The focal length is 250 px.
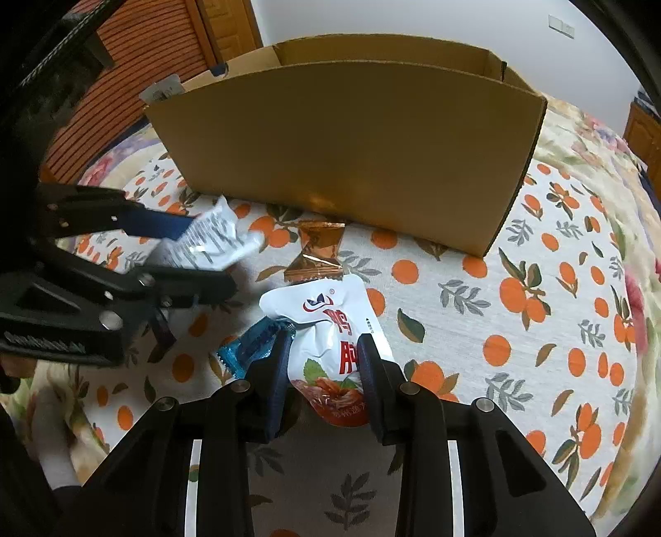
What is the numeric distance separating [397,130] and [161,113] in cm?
20.1

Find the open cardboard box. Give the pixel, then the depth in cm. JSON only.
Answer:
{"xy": [351, 145], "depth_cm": 13.3}

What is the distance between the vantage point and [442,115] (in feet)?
0.308

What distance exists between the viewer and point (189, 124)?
0.162 meters

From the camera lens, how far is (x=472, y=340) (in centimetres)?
13.4

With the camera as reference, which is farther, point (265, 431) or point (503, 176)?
point (503, 176)

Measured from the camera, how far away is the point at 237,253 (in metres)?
0.130

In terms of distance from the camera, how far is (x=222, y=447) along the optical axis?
5.1cm

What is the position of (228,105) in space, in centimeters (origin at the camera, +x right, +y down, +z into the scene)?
(-6.4, -11.3, 13.4)

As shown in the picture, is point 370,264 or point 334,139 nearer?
point 334,139

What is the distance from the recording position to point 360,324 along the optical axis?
13.9 cm

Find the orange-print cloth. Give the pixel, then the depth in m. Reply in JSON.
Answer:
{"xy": [537, 331], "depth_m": 0.125}

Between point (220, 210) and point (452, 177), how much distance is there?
0.456 feet

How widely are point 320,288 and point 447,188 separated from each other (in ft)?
0.309

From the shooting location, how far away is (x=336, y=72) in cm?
9.5

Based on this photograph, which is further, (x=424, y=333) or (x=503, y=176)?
(x=424, y=333)

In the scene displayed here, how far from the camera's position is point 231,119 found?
0.145 meters

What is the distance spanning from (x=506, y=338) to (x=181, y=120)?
0.293 meters

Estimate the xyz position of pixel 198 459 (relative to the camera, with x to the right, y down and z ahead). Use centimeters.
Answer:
(-7.9, 11.7, 11.4)
